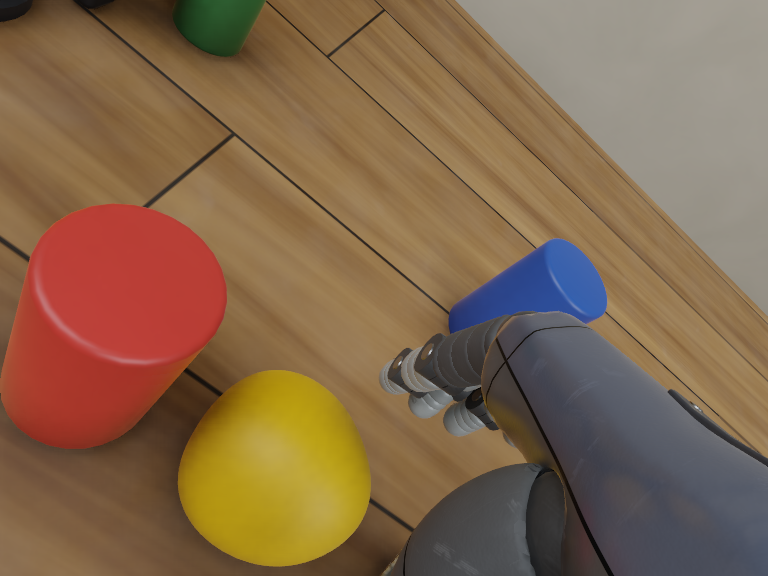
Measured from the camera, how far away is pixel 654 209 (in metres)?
0.704

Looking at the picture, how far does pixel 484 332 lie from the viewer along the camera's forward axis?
0.498 feet

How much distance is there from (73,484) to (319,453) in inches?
3.60

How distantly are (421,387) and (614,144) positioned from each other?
1.721 meters

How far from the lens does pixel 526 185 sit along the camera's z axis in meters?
0.515

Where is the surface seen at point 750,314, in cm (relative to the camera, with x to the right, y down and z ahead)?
(49.9, 3.6, 73.0)

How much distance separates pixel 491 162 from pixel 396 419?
29.4 cm

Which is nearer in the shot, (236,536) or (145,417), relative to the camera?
(236,536)

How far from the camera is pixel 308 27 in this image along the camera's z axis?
422 mm

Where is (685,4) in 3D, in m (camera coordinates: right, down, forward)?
(0.786, -0.739, 1.396)

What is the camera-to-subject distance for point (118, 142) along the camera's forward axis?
0.268 meters

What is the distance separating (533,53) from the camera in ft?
5.215

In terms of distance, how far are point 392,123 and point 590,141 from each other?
367mm

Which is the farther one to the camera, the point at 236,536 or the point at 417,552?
the point at 236,536

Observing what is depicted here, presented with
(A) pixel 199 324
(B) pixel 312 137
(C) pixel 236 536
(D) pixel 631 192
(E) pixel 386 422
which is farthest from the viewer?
(D) pixel 631 192

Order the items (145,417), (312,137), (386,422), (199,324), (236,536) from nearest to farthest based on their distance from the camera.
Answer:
(199,324)
(236,536)
(145,417)
(386,422)
(312,137)

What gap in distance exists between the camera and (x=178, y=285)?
15.5 centimetres

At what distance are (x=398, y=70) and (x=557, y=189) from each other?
20.5 centimetres

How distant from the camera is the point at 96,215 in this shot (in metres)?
0.150

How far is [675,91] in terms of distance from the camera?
1532mm

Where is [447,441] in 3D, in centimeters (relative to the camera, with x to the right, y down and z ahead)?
(3.6, 8.6, 30.1)

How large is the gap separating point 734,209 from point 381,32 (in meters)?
1.633
